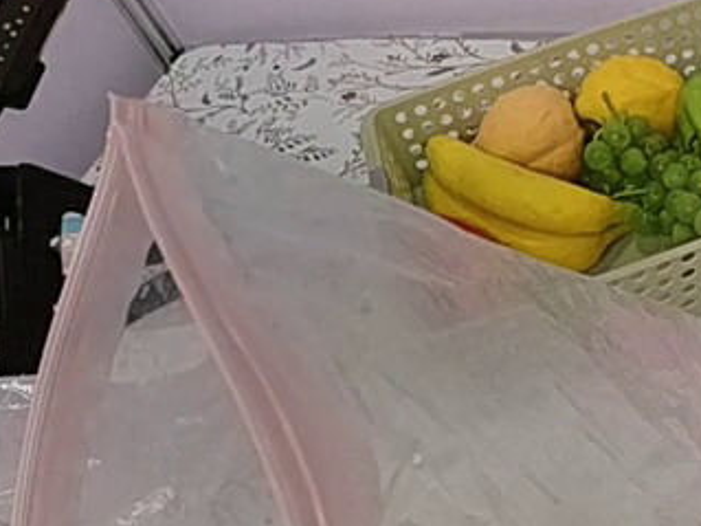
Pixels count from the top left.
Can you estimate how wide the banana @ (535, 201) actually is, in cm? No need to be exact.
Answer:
roughly 3 cm
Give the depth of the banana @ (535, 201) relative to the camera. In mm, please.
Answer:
The depth is 437 mm.
